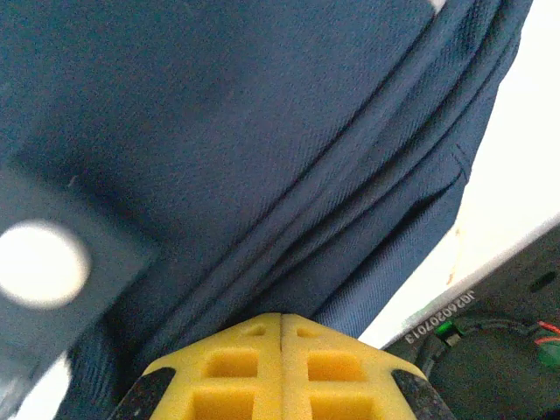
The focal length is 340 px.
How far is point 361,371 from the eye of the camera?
6.6 centimetres

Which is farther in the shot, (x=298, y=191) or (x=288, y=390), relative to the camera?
(x=298, y=191)

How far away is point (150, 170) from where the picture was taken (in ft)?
0.271

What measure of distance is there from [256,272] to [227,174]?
0.030m

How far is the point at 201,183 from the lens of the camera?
86 millimetres

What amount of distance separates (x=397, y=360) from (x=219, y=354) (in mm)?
36

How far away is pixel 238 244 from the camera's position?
94 mm

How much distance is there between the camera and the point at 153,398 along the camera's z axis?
5.5cm

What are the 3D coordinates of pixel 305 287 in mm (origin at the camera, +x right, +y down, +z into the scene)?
(9, 25, 107)

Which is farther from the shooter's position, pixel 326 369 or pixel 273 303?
pixel 273 303

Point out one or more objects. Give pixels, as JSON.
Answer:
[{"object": "white round snap", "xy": [40, 262]}]

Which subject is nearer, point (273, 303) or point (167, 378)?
point (167, 378)

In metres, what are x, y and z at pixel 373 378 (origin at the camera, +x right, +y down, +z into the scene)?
(0.017, 0.031, 0.062)

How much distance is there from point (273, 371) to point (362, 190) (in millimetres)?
61

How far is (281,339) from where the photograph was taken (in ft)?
0.246

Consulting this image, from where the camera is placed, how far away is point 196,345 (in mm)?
73

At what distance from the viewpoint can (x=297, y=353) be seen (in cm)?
6.9
